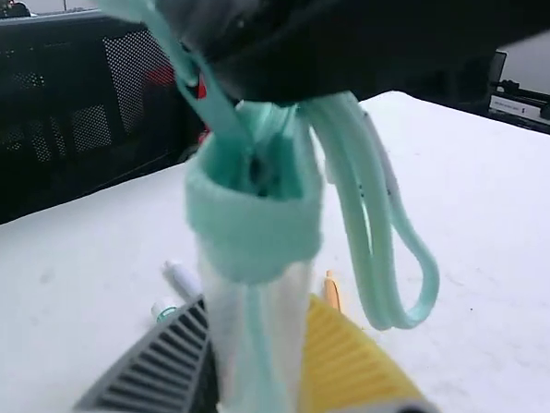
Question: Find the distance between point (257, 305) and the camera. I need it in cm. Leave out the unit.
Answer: 11.6

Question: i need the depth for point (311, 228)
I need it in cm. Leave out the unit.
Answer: 11.0

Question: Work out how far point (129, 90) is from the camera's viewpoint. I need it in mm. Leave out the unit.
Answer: 628

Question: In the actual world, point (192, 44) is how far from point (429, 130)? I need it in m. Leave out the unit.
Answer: 0.629

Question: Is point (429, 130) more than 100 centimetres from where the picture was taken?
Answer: No.

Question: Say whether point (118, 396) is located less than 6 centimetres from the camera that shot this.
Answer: No.

